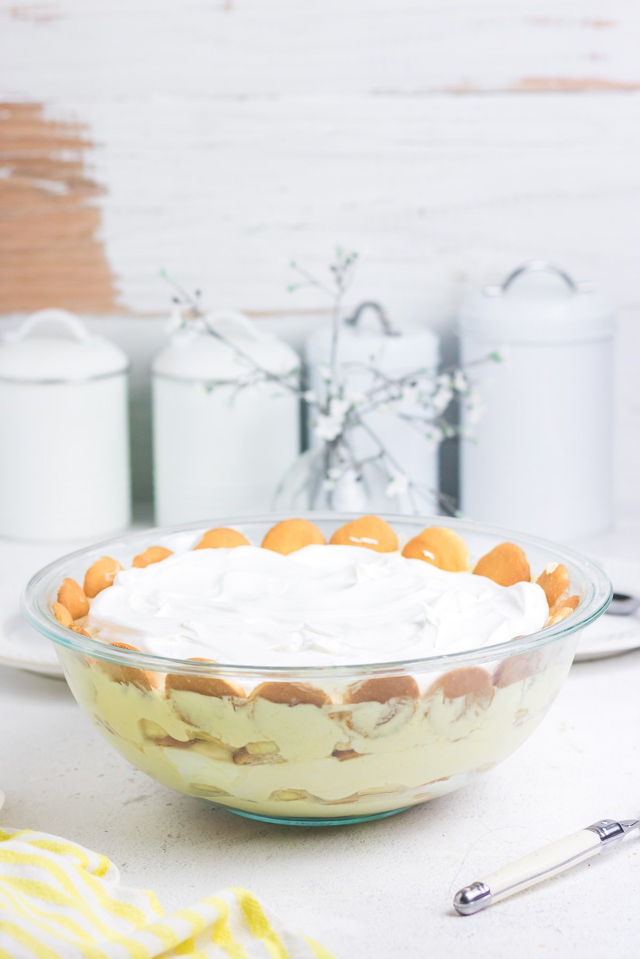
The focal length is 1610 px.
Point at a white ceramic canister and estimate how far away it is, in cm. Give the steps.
Pixel: (541, 405)
Edges: (539, 261), (543, 535)
Size in pixels = √((543 - 539)² + (535 - 261)²) = 274 px
True size ≈ 21.5 cm
Depth = focal length · true size / size in pixels = 1610 · 21.5 / 274 = 126.3 cm
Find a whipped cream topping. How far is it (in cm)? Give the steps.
Pixel: (311, 607)
Edges: (92, 607), (545, 611)
Size in pixels = √((545 - 92)² + (611 - 607)²) = 453 px
True size ≈ 21.3 cm
Depth = focal length · true size / size in pixels = 1610 · 21.3 / 453 = 75.7 cm
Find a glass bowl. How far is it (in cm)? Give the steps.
Pixel: (320, 709)
Edges: (80, 700), (554, 695)
Size in pixels = √((554 - 80)² + (700 - 695)²) = 474 px
True size ≈ 20.4 cm
Depth = focal length · true size / size in pixels = 1610 · 20.4 / 474 = 69.3 cm
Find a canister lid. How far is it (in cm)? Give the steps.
Pixel: (538, 308)
Edges: (460, 310), (613, 308)
Size in pixels = √((613 - 460)² + (310 - 308)²) = 153 px
True size ≈ 11.8 cm
Depth = focal length · true size / size in pixels = 1610 · 11.8 / 153 = 124.2 cm
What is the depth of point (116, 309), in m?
1.427
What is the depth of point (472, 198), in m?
1.355
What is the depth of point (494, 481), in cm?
127.4
